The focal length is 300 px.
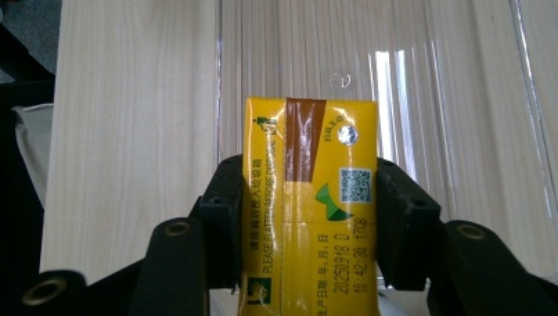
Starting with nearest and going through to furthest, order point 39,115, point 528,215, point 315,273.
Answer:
point 315,273 → point 528,215 → point 39,115

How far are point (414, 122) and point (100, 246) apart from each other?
24.0 cm

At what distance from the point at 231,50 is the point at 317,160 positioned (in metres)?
0.184

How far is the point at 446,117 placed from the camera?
0.221 meters

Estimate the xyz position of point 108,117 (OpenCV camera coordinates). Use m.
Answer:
(-0.127, -0.031, 0.222)

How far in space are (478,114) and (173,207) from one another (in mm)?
231

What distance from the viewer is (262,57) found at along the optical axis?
0.754 ft

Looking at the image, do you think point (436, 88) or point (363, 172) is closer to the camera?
point (363, 172)

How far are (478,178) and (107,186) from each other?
264 millimetres

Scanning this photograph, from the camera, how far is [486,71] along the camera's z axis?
227 millimetres

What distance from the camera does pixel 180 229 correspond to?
58 mm

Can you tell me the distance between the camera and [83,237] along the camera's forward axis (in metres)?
0.207

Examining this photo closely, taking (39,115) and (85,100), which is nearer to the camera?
(85,100)

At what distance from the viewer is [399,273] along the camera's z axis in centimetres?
6.4

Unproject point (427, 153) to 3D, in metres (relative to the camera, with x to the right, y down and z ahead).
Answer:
(0.106, -0.003, 0.216)

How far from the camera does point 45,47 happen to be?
0.925 m

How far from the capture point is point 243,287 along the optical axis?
7.0cm

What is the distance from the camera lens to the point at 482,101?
0.223m

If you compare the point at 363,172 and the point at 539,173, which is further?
the point at 539,173

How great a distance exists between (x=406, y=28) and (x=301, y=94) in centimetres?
9.9

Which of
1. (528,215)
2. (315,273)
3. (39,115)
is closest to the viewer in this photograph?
(315,273)

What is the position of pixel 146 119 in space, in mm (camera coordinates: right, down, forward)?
(-99, -28, 221)

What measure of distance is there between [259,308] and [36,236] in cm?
32.2
